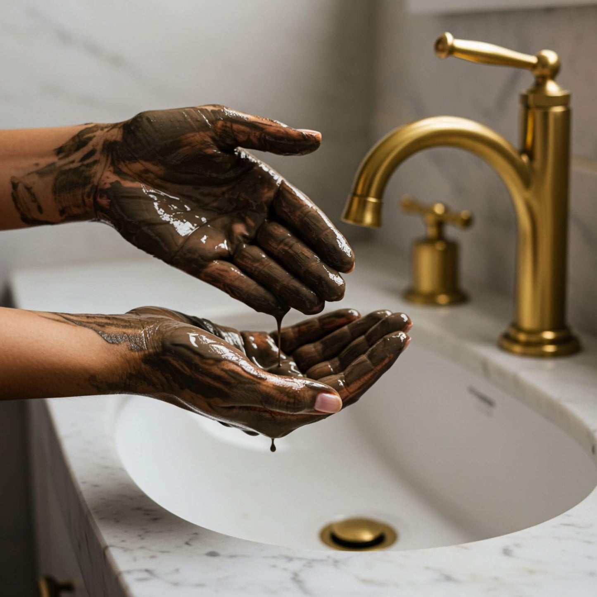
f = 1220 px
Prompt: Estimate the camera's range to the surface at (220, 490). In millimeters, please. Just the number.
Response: 1015

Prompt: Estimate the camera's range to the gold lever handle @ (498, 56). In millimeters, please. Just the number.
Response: 964

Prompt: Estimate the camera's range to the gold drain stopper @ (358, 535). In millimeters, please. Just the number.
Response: 973

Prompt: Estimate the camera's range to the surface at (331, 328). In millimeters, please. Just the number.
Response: 902

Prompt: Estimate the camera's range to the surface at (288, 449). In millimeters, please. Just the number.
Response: 1098

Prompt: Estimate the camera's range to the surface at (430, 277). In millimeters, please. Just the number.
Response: 1176

